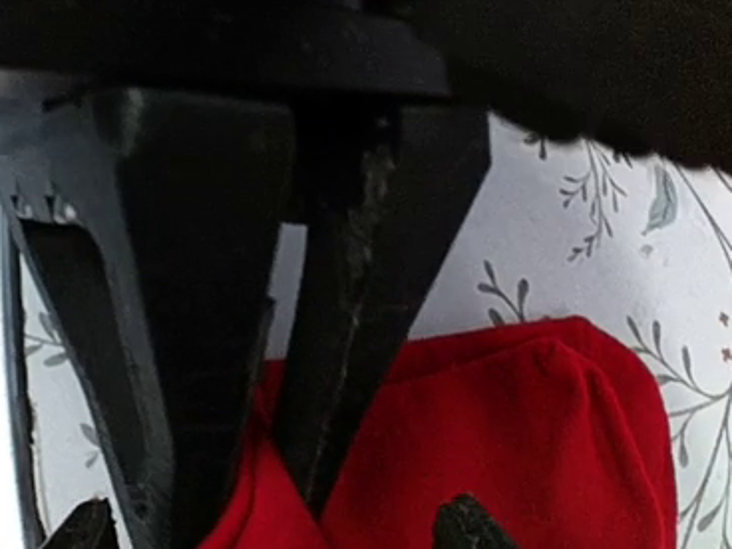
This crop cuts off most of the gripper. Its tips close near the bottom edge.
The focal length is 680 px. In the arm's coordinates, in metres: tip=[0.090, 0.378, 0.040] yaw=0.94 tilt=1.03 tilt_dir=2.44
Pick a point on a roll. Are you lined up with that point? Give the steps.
Roll: pixel (524, 446)
Spot straight below the gripper: (260, 540)
Gap right in the image ≈ 0.053 m
Gap up in the image ≈ 0.015 m
Image right, in the arm's axes = (cos(yaw), sin(yaw)) = (cos(0.94), sin(0.94)) = (0.590, 0.808)
Image up, in the arm's axes = (-sin(yaw), cos(yaw)) = (-0.808, 0.590)
Move = gap right × image right + gap up × image up = 0.053 × (0.590, 0.808) + 0.015 × (-0.808, 0.590) = (0.019, 0.052) m
New position = tip + move = (0.090, 0.378) + (0.019, 0.052) = (0.109, 0.430) m
Distance to move = √(0.019² + 0.052²) = 0.055 m
Lined up (within 0.02 m)? 0.055 ≥ 0.02, so no
